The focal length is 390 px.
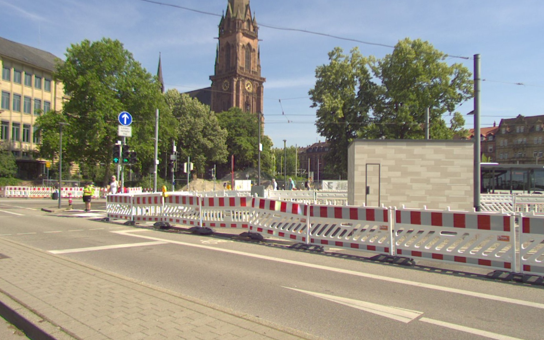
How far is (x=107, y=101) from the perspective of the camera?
50295mm

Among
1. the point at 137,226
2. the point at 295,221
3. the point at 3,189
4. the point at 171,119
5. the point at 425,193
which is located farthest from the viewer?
the point at 171,119

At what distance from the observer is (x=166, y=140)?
55.4 metres

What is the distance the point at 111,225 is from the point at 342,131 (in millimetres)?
39957

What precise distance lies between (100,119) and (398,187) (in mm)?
44020

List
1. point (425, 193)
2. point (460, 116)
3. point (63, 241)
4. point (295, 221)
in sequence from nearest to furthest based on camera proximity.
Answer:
point (63, 241)
point (425, 193)
point (295, 221)
point (460, 116)

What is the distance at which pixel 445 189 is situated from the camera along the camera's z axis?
12115mm

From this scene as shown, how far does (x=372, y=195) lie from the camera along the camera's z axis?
12366 millimetres

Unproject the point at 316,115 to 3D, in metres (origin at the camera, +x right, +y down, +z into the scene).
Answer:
(6.31, -7.40, 54.92)

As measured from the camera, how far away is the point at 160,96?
2174 inches

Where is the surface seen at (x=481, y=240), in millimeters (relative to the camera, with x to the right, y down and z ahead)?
(6354, 2068, 11785)

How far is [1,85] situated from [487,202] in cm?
6577

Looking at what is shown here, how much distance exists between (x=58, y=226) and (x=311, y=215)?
953cm

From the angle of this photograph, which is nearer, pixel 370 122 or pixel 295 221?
pixel 295 221

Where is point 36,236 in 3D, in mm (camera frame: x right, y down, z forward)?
(-6558, 1794, 11035)

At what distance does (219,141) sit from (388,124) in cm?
2740

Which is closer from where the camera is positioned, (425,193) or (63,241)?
(63,241)

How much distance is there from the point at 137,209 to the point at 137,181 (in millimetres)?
46997

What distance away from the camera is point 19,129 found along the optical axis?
6164 centimetres

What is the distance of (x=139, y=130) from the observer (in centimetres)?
5494

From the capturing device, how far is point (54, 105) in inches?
2649

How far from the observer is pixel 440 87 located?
5403 centimetres

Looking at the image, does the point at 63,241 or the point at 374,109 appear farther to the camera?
the point at 374,109
